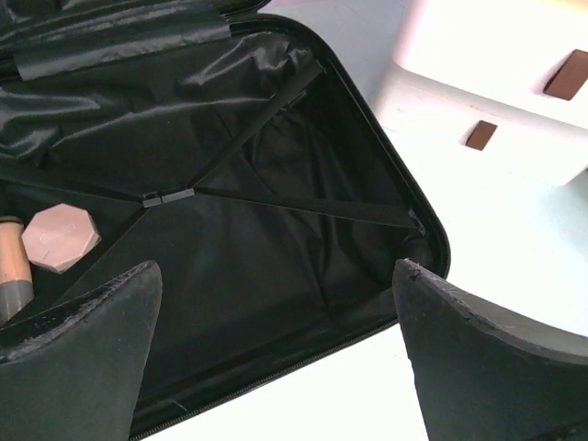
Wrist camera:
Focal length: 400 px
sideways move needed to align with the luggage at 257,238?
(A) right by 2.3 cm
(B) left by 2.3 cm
B
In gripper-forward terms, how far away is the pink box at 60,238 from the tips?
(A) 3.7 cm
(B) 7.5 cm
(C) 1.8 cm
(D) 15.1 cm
D
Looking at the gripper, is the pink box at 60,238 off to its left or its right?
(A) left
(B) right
A
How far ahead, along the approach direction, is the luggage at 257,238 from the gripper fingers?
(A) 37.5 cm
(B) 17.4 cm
B
